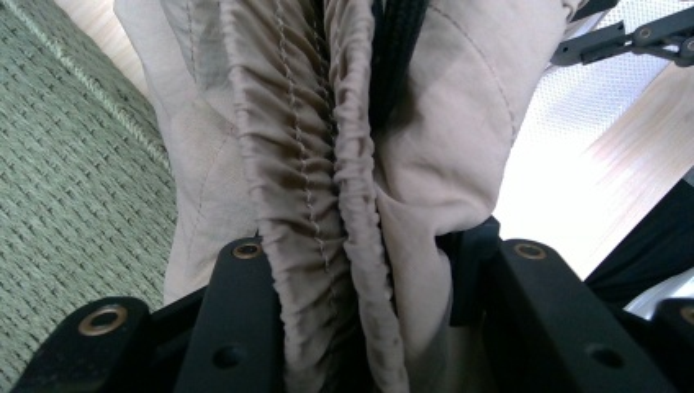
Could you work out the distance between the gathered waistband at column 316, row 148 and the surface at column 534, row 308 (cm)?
5.0 centimeters
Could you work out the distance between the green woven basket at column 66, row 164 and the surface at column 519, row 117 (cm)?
34.1 centimeters
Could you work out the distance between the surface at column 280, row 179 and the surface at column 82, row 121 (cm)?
31.0 centimeters
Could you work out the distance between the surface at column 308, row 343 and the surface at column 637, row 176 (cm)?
35.7 centimeters
